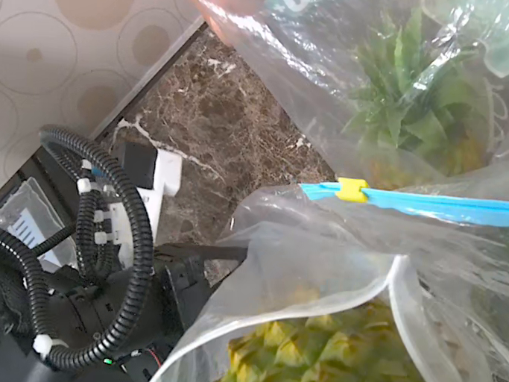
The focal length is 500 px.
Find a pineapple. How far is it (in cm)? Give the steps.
Position in the image: (424, 107)
Edge pixels: (399, 25), (430, 168)
Size in pixels = √((430 − 399)² + (168 − 25)²) = 146 px
True size ≈ 10.1 cm
Distance from the camera = focal length × true size ÷ size in pixels = 500 × 10.1 ÷ 146 = 34.6 cm
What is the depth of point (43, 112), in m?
0.685
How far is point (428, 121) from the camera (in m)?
0.359
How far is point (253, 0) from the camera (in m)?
0.304
